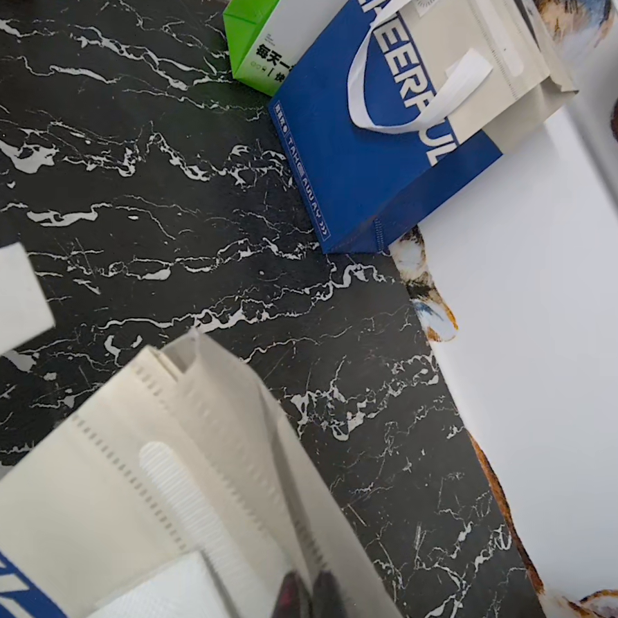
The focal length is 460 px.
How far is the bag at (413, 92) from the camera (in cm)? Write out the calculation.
Actual size ~ 21.1 cm
Opposite edges: (344, 5), (477, 174)
Apparent size = sqrt((477 - 344)**2 + (174 - 5)**2) = 215 px
Depth = focal length * actual size / apparent size = 460 * 21.1 / 215 = 45.1 cm
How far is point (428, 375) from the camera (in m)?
0.59
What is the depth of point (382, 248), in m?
0.60
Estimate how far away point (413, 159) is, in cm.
44.8
